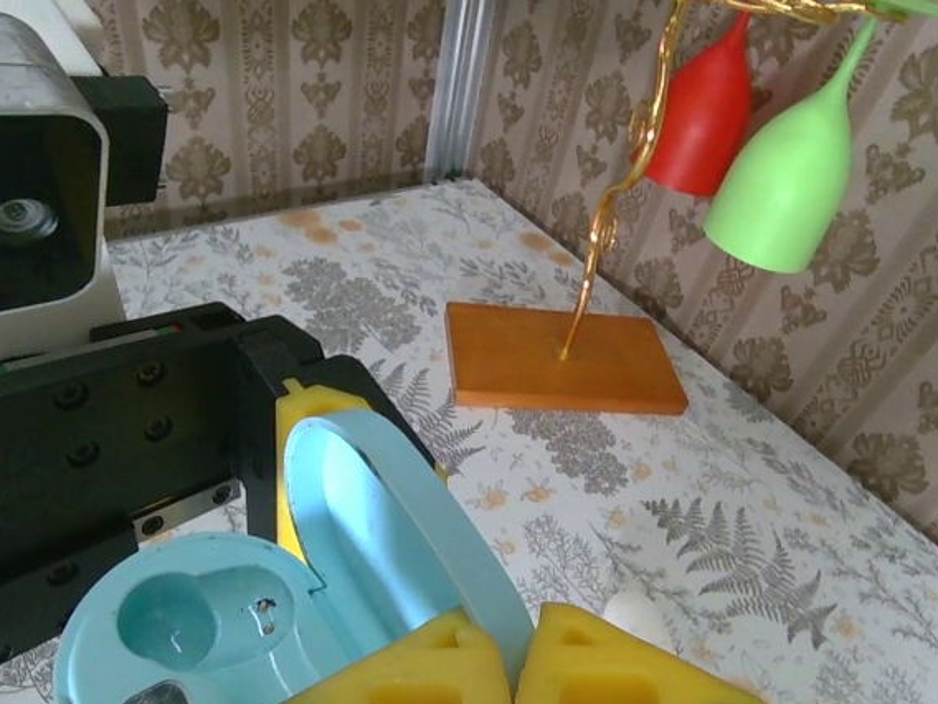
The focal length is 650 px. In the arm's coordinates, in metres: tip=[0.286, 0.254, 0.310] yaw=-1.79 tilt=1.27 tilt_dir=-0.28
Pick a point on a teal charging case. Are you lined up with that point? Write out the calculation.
Teal charging case: at (207, 628)
Where the gripper would land if lowered vertically: (511, 642)
Offset right in the image ≈ -0.046 m
Offset up in the image ≈ 0.006 m
Image right, in the arm's axes = (cos(yaw), sin(yaw)) = (cos(-1.79), sin(-1.79)) = (-0.217, -0.976)
Image up, in the arm's axes = (-sin(yaw), cos(yaw)) = (0.976, -0.217)
Move = offset right × image right + offset up × image up = -0.046 × (-0.217, -0.976) + 0.006 × (0.976, -0.217) = (0.016, 0.044) m
New position = tip + move = (0.286, 0.254) + (0.016, 0.044) = (0.302, 0.298) m
Length of the move = √(0.016² + 0.044²) = 0.047 m
Lined up (within 0.02 m)? 0.047 ≥ 0.02, so no
